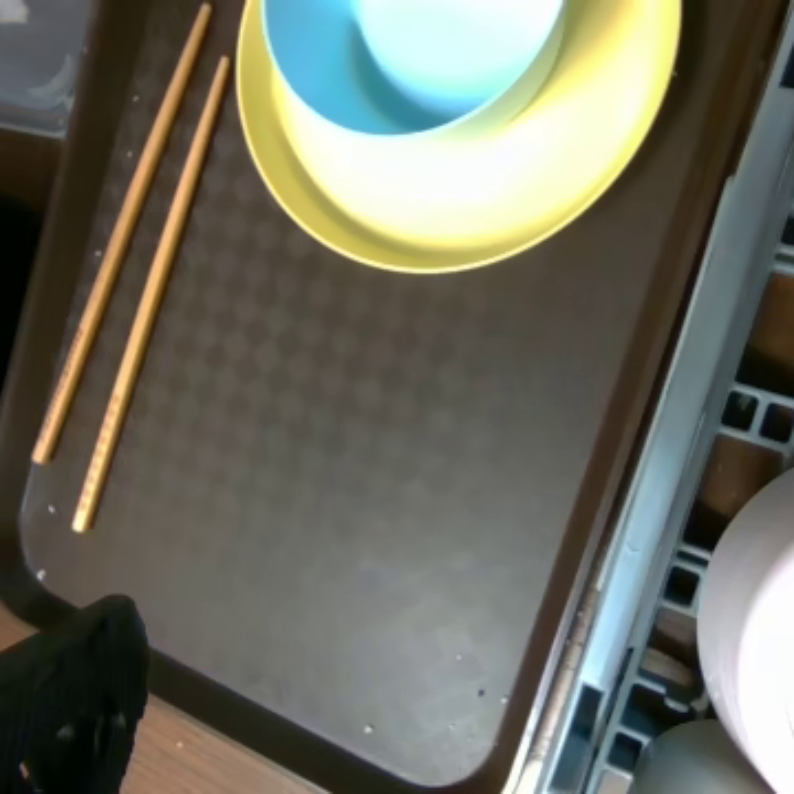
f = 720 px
Gripper-to-yellow plate near 426,206 alignment offset, please. No need to be exact.
left: 26 mm / up: 18 mm
The chopstick near 102,290 left of the gripper? Reply YES or NO.
YES
Where does the black tray near 382,431 sit, left or right, with respect to the gripper?
left
